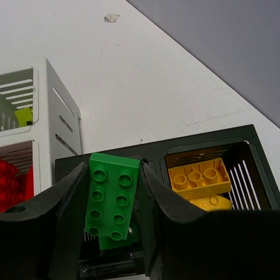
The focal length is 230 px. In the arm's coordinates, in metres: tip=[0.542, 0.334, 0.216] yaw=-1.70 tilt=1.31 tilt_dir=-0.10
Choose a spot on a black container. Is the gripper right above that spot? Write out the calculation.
Black container: pixel (200, 145)
Spot straight below the gripper: (114, 168)
Error right in the picture ≈ 0.070 m
Error up in the picture ≈ 0.036 m
Picture right, in the arm's axes = (cos(yaw), sin(yaw)) = (cos(-1.70), sin(-1.70)) = (-0.129, -0.992)
Picture up, in the arm's axes = (-sin(yaw), cos(yaw)) = (0.992, -0.129)
Move = error right × picture right + error up × picture up = 0.070 × (-0.129, -0.992) + 0.036 × (0.992, -0.129) = (0.027, -0.074) m
New position = tip + move = (0.542, 0.334) + (0.027, -0.074) = (0.569, 0.260) m
Length of the move = √(0.027² + (-0.074)²) = 0.079 m
Lined up (within 0.02 m)? 0.079 ≥ 0.02, so no
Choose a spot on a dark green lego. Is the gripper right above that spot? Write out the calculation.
Dark green lego: pixel (112, 194)
Spot straight below the gripper: (114, 168)
Error right in the picture ≈ -0.002 m
Error up in the picture ≈ -0.016 m
Picture right, in the arm's axes = (cos(yaw), sin(yaw)) = (cos(-1.70), sin(-1.70)) = (-0.129, -0.992)
Picture up, in the arm's axes = (-sin(yaw), cos(yaw)) = (0.992, -0.129)
Move = error right × picture right + error up × picture up = -0.002 × (-0.129, -0.992) + (-0.016) × (0.992, -0.129) = (-0.016, 0.004) m
New position = tip + move = (0.542, 0.334) + (-0.016, 0.004) = (0.526, 0.338) m
Length of the move = √((-0.016)² + 0.004²) = 0.016 m
Lined up (within 0.02 m)? 0.016 < 0.02, so yes
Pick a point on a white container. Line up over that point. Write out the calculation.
White container: pixel (65, 115)
Spot straight below the gripper: (114, 168)
Error right in the picture ≈ -0.080 m
Error up in the picture ≈ 0.106 m
Picture right, in the arm's axes = (cos(yaw), sin(yaw)) = (cos(-1.70), sin(-1.70)) = (-0.129, -0.992)
Picture up, in the arm's axes = (-sin(yaw), cos(yaw)) = (0.992, -0.129)
Move = error right × picture right + error up × picture up = -0.080 × (-0.129, -0.992) + 0.106 × (0.992, -0.129) = (0.115, 0.066) m
New position = tip + move = (0.542, 0.334) + (0.115, 0.066) = (0.657, 0.400) m
Length of the move = √(0.115² + 0.066²) = 0.133 m
Already lined up (within 0.02 m)? 0.133 ≥ 0.02, so no
